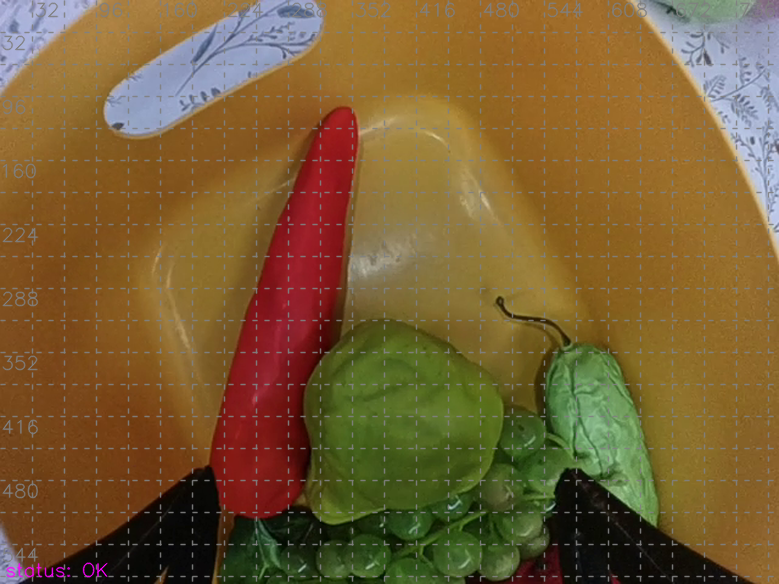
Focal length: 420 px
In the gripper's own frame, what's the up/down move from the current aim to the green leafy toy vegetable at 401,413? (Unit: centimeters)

up by 0.7cm

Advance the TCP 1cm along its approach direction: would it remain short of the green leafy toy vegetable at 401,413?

yes

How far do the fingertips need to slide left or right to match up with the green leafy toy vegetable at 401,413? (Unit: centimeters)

right by 0.4cm

